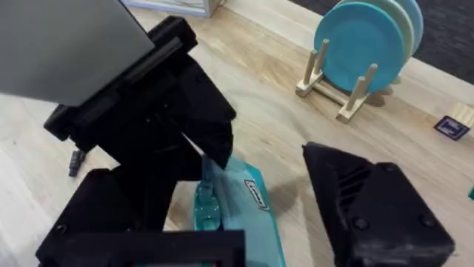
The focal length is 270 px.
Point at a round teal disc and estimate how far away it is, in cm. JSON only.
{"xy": [359, 28], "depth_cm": 31.4}
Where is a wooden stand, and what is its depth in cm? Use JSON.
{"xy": [351, 102], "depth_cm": 33.6}
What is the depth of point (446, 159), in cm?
32.2
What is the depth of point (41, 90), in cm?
11.0
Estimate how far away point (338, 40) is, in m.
0.340
